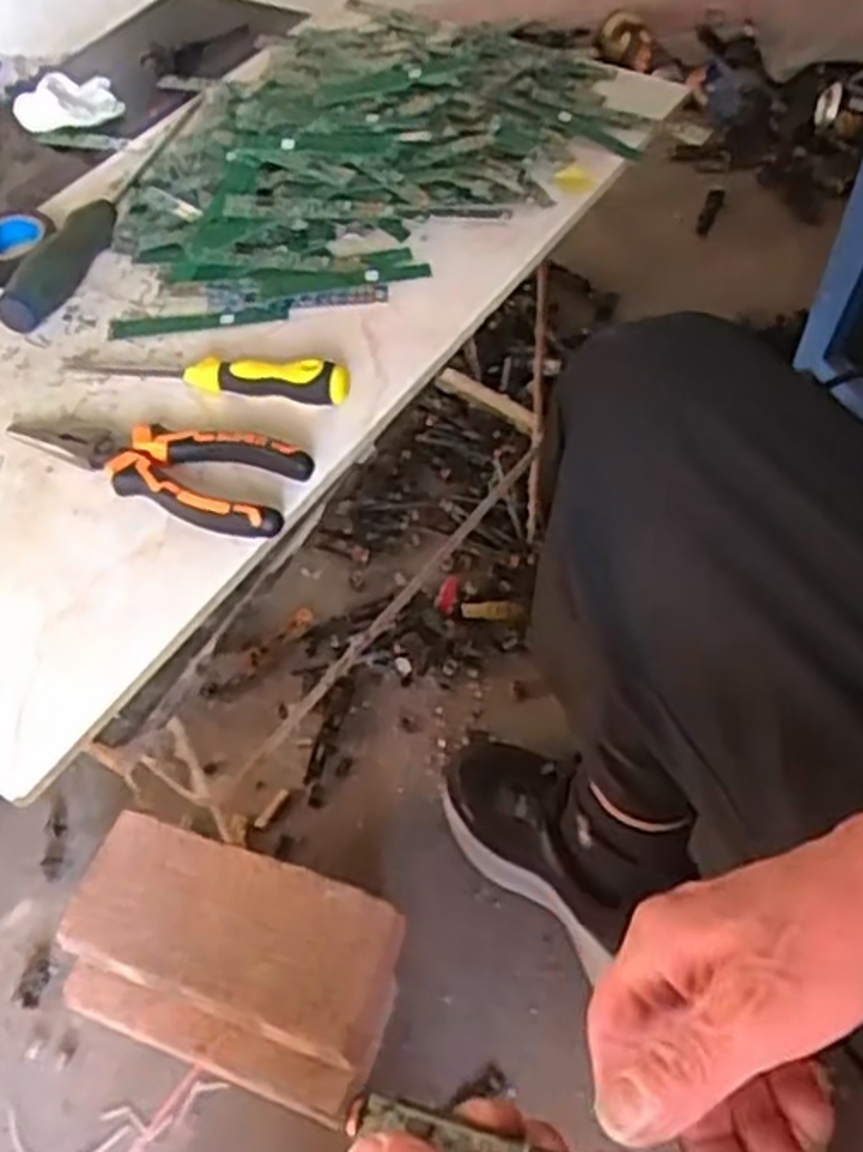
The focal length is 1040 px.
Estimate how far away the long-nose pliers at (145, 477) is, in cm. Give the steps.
Edges: (13, 436), (314, 465)
Real size across the view ≈ 14.8 cm
Apparent size = √((314 − 13)² + (465 − 436)²) = 302 px
Distance = focal length × real size / apparent size = 1040 × 14.8 / 302 = 51.0 cm
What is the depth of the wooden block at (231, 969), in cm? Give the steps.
Edges: (75, 889), (388, 1024)
Real size across the view ≈ 24.6 cm
Apparent size = √((388 − 75)² + (1024 − 889)²) = 341 px
Distance = focal length × real size / apparent size = 1040 × 24.6 / 341 = 75.0 cm
